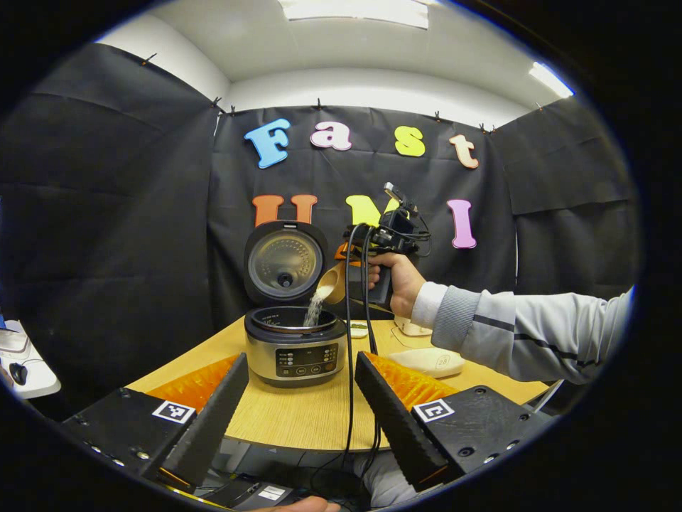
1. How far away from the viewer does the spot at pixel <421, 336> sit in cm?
74.6
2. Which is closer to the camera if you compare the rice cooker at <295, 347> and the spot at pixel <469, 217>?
rice cooker at <295, 347>
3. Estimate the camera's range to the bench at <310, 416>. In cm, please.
30.0
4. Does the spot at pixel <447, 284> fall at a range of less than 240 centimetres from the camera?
Yes
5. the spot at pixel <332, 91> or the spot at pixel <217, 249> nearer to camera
spot at pixel <217, 249>
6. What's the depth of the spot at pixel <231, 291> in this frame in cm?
105.3
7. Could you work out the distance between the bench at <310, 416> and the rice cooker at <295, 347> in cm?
15.6
